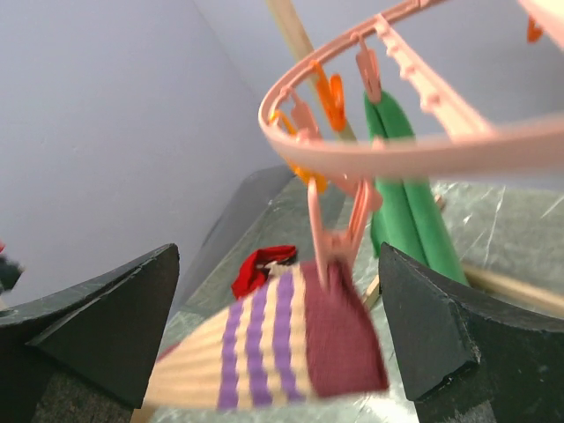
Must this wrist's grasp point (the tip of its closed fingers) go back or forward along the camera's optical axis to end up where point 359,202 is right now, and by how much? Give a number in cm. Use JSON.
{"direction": "forward", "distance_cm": 3.2}

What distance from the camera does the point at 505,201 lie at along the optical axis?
0.597 m

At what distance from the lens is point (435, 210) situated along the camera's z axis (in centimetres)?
43.9

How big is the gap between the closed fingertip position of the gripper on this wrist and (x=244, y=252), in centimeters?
73.2

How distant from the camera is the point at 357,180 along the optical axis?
17.6 cm

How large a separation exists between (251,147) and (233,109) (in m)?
0.112

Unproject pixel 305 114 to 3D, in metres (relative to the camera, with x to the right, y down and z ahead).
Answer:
(0.015, -0.086, 0.310)

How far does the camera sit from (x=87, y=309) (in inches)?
3.27

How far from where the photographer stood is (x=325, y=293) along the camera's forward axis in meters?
0.185

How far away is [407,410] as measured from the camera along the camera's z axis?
0.448 metres

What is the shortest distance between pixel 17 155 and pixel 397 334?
29.42 inches

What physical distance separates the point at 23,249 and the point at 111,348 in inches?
28.41

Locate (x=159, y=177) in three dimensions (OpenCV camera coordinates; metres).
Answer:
(-0.299, -0.075, 0.804)

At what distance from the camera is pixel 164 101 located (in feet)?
2.578

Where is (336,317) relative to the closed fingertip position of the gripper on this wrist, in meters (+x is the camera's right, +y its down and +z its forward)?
(0.030, 0.037, 0.027)

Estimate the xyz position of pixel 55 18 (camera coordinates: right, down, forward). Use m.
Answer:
(-0.431, -0.355, 0.634)

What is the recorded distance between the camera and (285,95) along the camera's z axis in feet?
0.998

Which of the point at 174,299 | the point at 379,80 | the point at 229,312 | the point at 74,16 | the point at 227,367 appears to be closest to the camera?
the point at 227,367

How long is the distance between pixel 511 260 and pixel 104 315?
57.9cm

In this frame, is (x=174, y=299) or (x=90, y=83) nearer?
(x=90, y=83)

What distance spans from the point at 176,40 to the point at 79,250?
1.675 feet

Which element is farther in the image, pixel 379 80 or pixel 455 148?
pixel 379 80

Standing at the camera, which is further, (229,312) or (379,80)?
(379,80)

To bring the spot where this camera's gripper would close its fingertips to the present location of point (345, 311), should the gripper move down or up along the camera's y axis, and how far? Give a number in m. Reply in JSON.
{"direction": "down", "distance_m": 0.033}

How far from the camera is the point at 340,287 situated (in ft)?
0.591

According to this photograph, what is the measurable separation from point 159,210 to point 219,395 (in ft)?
2.221

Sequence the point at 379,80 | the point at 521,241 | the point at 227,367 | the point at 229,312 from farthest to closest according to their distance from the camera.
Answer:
1. the point at 521,241
2. the point at 379,80
3. the point at 229,312
4. the point at 227,367
